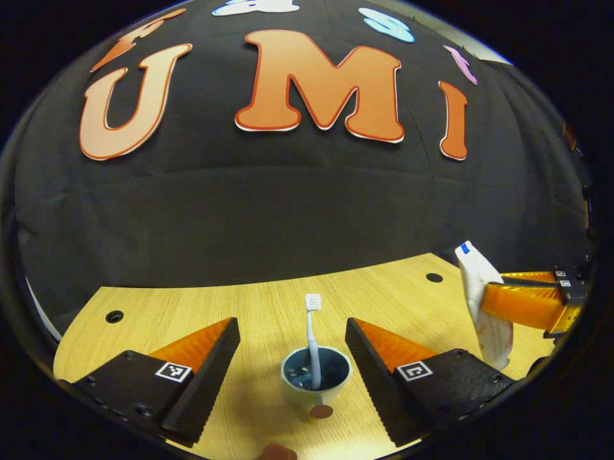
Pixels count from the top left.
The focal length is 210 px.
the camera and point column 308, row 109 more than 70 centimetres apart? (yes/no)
No
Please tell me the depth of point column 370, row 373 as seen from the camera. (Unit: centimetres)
I'd estimate 8.4 centimetres.
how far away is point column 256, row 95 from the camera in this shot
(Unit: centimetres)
Estimated at 31.3 centimetres.
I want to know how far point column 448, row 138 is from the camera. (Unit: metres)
The camera is 0.464 metres from point column 448, row 138.
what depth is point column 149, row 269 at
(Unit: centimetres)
It's about 38.8 centimetres away.
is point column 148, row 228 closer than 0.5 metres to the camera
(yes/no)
Yes
